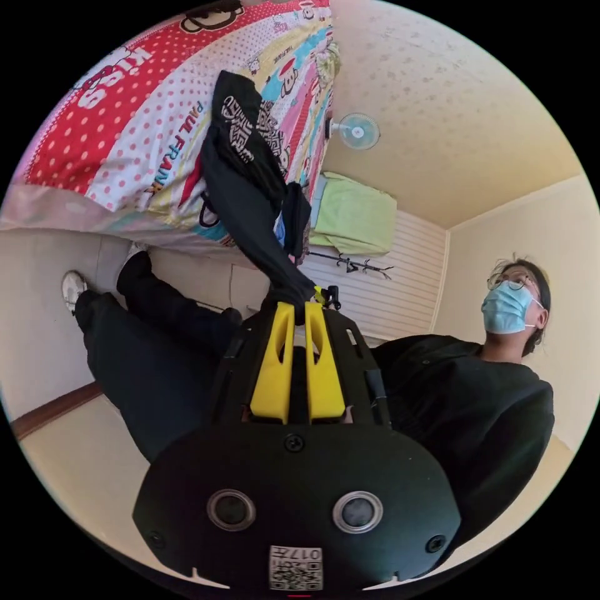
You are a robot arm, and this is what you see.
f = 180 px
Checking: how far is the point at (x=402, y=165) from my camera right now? about 1.71 meters
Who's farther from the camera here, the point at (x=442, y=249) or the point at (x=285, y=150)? the point at (x=442, y=249)
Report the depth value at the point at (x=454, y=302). about 2.53 meters
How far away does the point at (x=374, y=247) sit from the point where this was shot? about 2.66 meters
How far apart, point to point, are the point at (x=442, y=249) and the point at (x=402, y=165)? about 2.04 meters
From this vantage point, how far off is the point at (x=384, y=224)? about 2.58 meters
